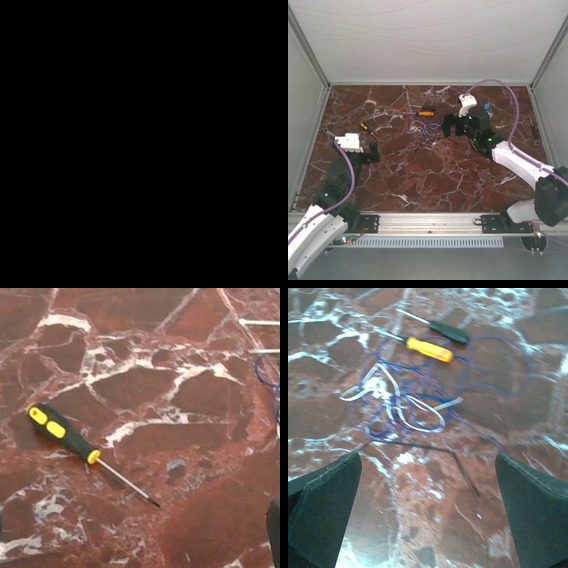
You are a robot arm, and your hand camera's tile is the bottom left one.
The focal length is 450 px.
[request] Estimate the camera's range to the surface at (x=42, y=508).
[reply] 37.9 centimeters
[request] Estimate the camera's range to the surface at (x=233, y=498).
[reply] 38.2 centimeters
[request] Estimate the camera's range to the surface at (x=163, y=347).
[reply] 50.1 centimeters
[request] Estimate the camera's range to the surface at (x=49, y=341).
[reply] 51.2 centimeters
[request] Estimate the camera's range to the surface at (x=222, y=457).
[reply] 40.8 centimeters
